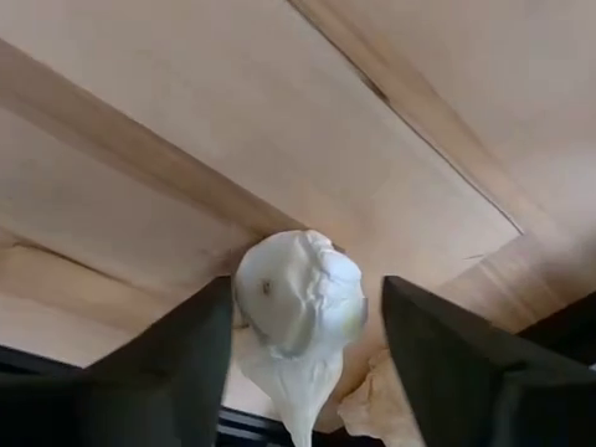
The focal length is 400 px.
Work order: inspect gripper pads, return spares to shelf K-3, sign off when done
Query: What distance is the white garlic bulb at (298, 298) from the camera at?
Result: 9.9 cm
Query: From this vantage point, how far off is the spot at pixel (297, 148)?
Result: 9.6 cm
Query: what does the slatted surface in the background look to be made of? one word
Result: Wood
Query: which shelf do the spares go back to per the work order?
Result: Shelf K-3
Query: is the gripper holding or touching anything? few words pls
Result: Garlic bulb between fingers, contact unclear
Query: Need the camera-distance difference: the spot at pixel (16, 353) minus the spot at pixel (155, 236).
Result: 2.4 cm
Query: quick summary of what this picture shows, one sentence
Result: A white garlic bulb sits between two dark gripper fingers, with a pale brown slatted surface behind it.
